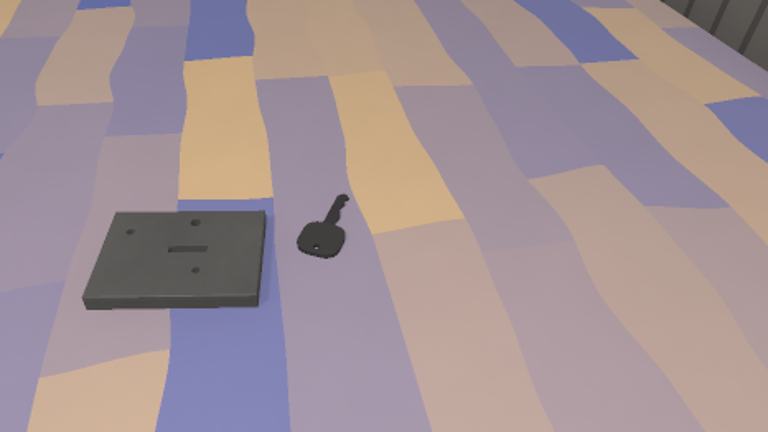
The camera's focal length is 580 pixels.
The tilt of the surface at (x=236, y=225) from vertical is 90 deg.
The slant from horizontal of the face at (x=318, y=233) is 0 deg.
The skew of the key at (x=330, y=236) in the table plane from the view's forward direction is 13 deg.
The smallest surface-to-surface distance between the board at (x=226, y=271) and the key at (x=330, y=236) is 1.9 cm.
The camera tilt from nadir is 48 deg.
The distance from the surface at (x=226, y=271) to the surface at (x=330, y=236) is 6.6 cm.
